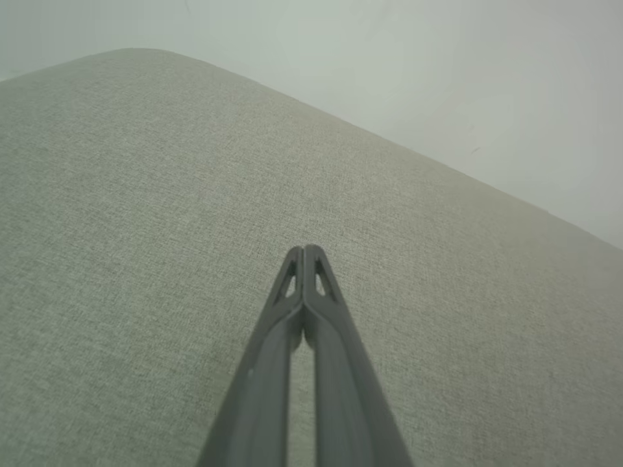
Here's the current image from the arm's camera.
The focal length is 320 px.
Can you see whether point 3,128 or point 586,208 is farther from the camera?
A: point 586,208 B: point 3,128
A
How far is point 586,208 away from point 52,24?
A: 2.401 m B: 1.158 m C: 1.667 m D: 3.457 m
B
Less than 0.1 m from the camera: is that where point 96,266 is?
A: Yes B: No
B
